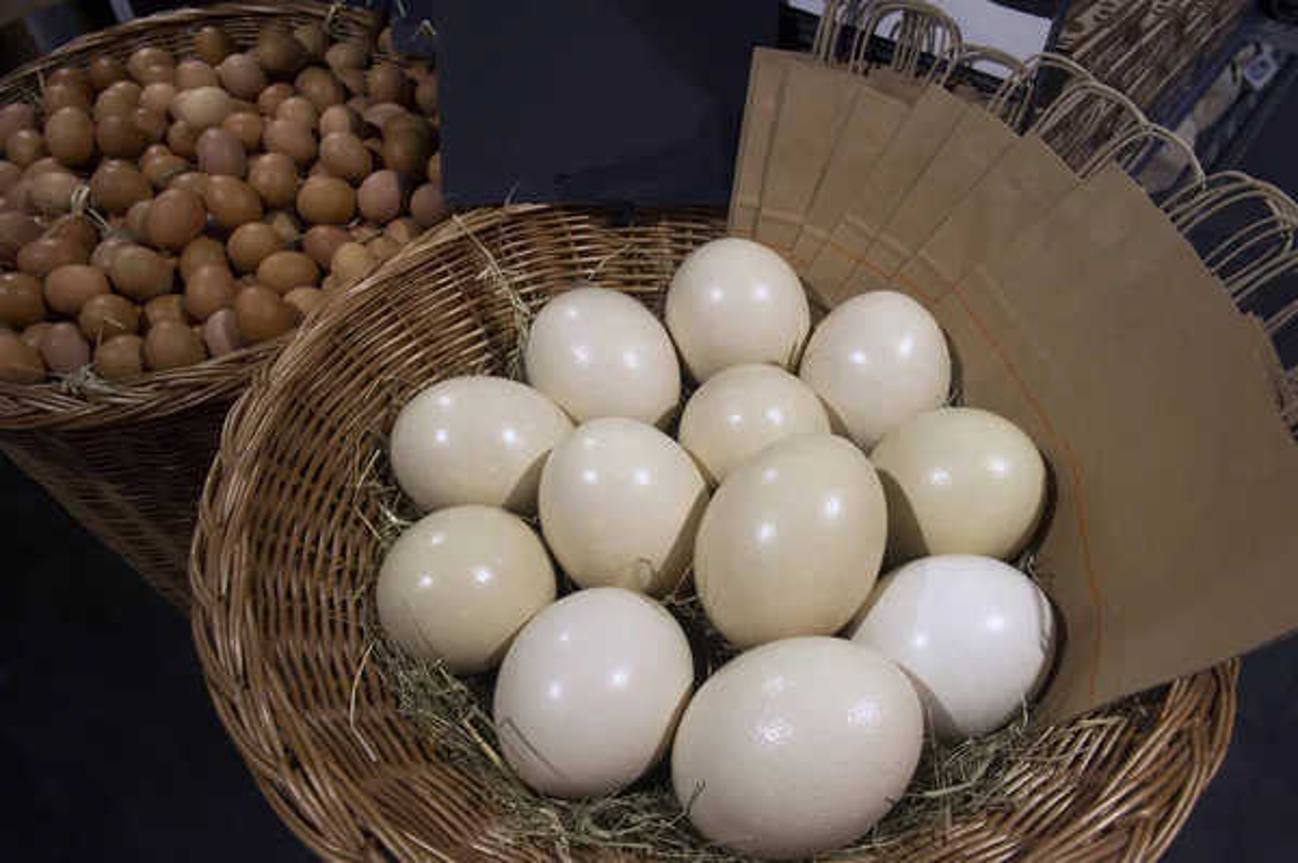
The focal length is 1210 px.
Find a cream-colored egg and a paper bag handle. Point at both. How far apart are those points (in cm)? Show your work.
Cream-colored egg: pixel (790, 541), depth ≈ 82.2 cm
Paper bag handle: pixel (1141, 145), depth ≈ 93.3 cm
Gap across the image ≈ 40.9 cm
Depth gap = 93.3 - 82.2 = 11.1 cm
Distance = √(gap across the image² + depth gap²) = √(40.9² + 11.1²) = 42.4 cm
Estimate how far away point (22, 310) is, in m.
1.252
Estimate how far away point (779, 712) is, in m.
0.772
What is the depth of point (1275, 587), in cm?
72.8
